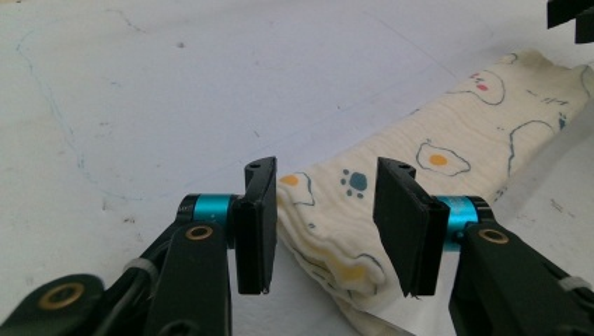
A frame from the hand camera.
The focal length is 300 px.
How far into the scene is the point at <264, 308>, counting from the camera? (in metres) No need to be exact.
About 0.13m.
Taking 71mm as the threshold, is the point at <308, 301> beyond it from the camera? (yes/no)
Yes
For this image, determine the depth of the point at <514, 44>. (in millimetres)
The point at <514, 44> sits about 336mm away.
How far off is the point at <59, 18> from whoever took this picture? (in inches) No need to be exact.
9in, roughly.
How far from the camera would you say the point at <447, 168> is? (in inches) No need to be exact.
7in from the camera.
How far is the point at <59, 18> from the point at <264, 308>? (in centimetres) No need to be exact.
Close to 25cm.
